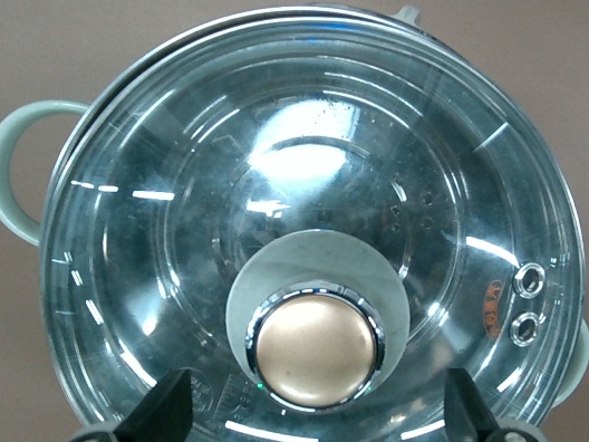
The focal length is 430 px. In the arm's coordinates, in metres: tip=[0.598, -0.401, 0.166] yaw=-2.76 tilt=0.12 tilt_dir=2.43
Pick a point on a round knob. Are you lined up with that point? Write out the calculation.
Round knob: at (315, 345)
Going straight down, the gripper lands at: (318, 378)
Error right in the image ~ 0.000 m
Error up in the image ~ 0.025 m
Image right, in the arm's axes = (cos(yaw), sin(yaw)) = (cos(-2.76), sin(-2.76)) = (-0.928, -0.372)
Image up, in the arm's axes = (-sin(yaw), cos(yaw)) = (0.372, -0.928)
Move = error right * image right + error up * image up = 0.000 * (-0.928, -0.372) + 0.025 * (0.372, -0.928) = (0.009, -0.023) m
New position = tip + move = (0.598, -0.401) + (0.009, -0.023) = (0.607, -0.424) m
Distance to move = sqrt(0.009**2 + (-0.023)**2) = 0.025 m
Lined up (within 0.02 m)? 0.025 >= 0.02, so no
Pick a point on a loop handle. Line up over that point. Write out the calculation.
Loop handle: at (0, 170)
Going straight down, the gripper lands at: (318, 378)
Error right in the image ~ -0.145 m
Error up in the image ~ 0.076 m
Image right, in the arm's axes = (cos(yaw), sin(yaw)) = (cos(-2.76), sin(-2.76)) = (-0.928, -0.372)
Image up, in the arm's axes = (-sin(yaw), cos(yaw)) = (0.372, -0.928)
Move = error right * image right + error up * image up = -0.145 * (-0.928, -0.372) + 0.076 * (0.372, -0.928) = (0.163, -0.017) m
New position = tip + move = (0.598, -0.401) + (0.163, -0.017) = (0.761, -0.418) m
Distance to move = sqrt(0.163**2 + (-0.017)**2) = 0.164 m
Lined up to begin with (within 0.02 m)? 0.164 >= 0.02, so no
